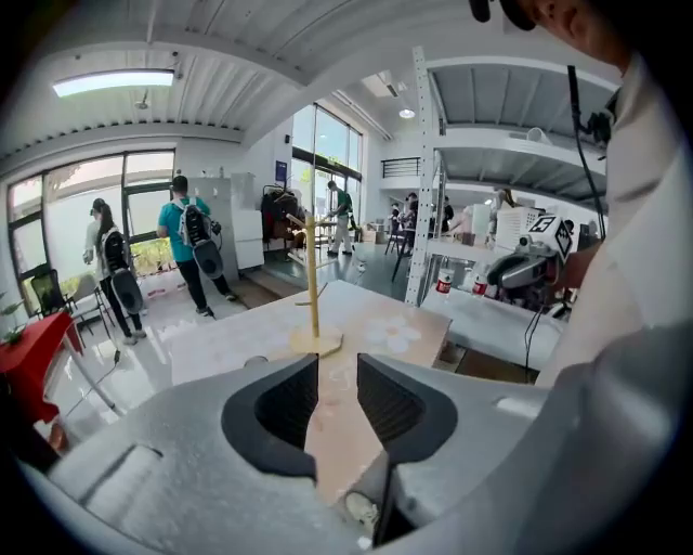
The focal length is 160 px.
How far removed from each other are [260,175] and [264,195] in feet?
1.697

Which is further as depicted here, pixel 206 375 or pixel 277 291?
pixel 277 291

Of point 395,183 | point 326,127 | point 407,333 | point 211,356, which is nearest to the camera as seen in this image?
point 211,356

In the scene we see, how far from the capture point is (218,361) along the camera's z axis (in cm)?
34.8

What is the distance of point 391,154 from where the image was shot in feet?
18.109

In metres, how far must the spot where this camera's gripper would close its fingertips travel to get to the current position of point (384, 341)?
0.393

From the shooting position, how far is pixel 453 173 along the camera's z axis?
2.671 ft

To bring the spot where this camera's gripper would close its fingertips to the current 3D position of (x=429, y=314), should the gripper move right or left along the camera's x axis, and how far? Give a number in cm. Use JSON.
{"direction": "right", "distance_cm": 33.0}

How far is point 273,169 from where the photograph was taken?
308.7cm

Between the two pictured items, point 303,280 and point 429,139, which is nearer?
point 429,139

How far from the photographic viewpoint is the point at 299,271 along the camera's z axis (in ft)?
8.920

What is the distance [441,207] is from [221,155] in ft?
11.910

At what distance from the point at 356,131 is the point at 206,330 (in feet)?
23.405

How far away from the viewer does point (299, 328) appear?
0.498m

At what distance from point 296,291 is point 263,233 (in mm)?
1797

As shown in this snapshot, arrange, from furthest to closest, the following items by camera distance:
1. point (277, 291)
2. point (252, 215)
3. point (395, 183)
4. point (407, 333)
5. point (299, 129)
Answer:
point (395, 183) > point (299, 129) > point (252, 215) > point (277, 291) > point (407, 333)

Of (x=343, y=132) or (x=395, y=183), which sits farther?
(x=395, y=183)

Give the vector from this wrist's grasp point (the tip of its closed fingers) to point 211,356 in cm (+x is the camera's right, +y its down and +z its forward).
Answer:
(-37.9, 17.4, 25.0)

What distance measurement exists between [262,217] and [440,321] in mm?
3516

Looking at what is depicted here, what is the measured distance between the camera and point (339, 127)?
4.317 metres

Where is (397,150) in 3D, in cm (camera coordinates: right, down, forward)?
(209.7, -486.2, 528.9)

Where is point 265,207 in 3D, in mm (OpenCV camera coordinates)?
(-1575, -1371, 2999)

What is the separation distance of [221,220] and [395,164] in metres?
6.376

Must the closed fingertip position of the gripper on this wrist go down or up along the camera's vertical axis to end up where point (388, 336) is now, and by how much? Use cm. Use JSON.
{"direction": "down", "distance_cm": 13.7}

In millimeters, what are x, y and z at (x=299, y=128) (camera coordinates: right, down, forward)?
(-1154, -3826, 3344)

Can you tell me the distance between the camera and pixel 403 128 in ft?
15.532

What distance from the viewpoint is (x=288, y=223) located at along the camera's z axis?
3.080 meters
